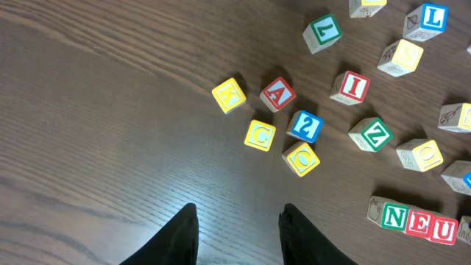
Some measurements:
1. Could you estimate how far the green-faced cube at 322,32 is from the camera (mm)? Format: JSON
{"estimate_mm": 275}
2. With the gripper opened to 60 mm, will the yellow block at 228,93 fit between the fingers? Format: JSON
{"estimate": true}
3. How far into the scene is the yellow block at 228,93, counting from the camera (mm)? Format: JSON
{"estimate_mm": 273}
